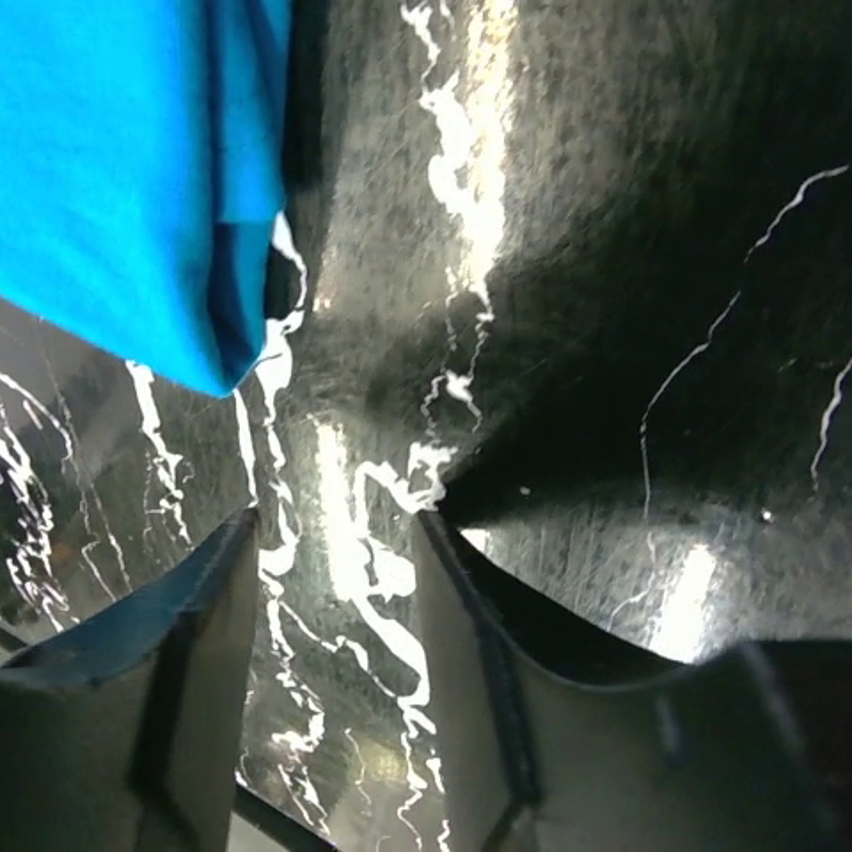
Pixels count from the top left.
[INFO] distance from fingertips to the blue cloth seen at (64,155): 8.7 centimeters
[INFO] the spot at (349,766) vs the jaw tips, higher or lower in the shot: lower
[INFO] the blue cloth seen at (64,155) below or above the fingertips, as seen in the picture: above
